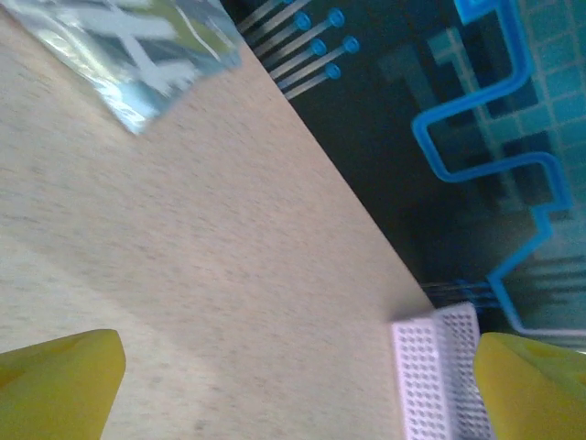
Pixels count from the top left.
The distance between the camera and pixel <237, 421> comes out to 0.36 m.
The scene depth at pixel <287, 280> is 0.46 m.
Between pixel <29, 37> and pixel <409, 339>, the one more in the foreground is pixel <29, 37>.
From the look of it, pixel <65, 45> is 0.27 m from the camera.
